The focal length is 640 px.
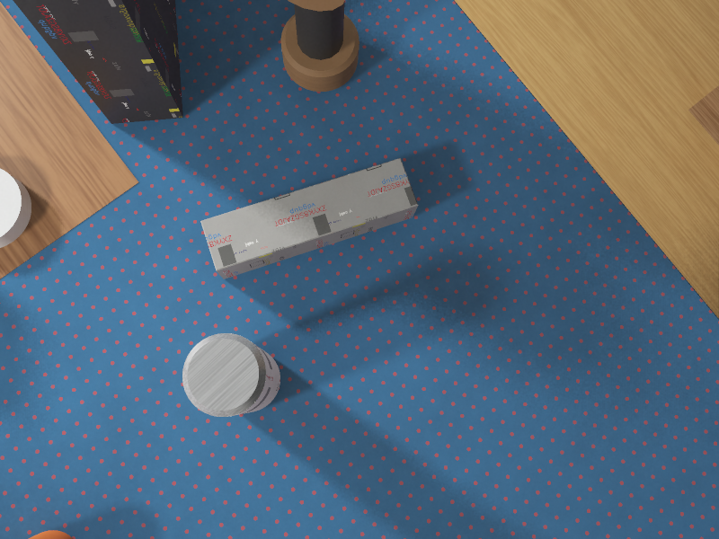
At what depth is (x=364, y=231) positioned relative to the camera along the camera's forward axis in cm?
55.9

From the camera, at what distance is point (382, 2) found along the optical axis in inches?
24.11

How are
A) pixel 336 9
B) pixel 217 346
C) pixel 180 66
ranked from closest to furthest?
pixel 217 346, pixel 336 9, pixel 180 66

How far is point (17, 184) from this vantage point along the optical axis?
1.777 feet

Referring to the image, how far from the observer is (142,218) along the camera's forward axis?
0.56 meters

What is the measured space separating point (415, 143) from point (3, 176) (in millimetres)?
356

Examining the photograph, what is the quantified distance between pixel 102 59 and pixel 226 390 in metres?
0.26

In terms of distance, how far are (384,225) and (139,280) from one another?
21.5cm

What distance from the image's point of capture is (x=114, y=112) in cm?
55.5

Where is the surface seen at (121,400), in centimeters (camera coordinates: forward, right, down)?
(53.1, -19.6, 10.8)

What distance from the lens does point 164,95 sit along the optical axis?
0.54 m

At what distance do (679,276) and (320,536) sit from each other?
384mm

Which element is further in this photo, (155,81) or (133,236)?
(133,236)

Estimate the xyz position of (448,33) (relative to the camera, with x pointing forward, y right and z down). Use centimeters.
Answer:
(60.9, 8.4, -22.3)

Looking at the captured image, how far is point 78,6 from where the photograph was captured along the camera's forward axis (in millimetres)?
409

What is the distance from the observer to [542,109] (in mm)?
599
